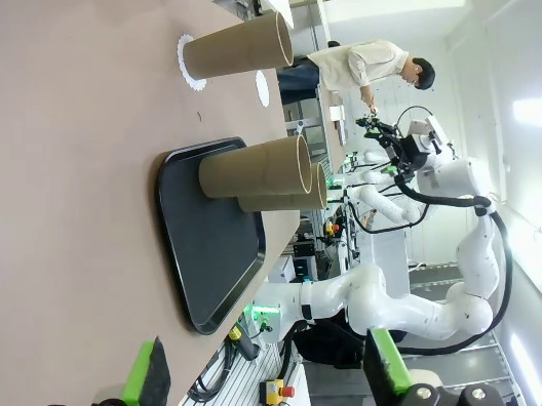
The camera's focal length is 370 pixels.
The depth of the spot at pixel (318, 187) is 632mm.
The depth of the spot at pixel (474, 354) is 3544mm.
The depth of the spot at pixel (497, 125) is 3644mm.
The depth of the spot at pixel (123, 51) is 399mm.
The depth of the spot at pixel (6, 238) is 236mm.
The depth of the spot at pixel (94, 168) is 344mm.
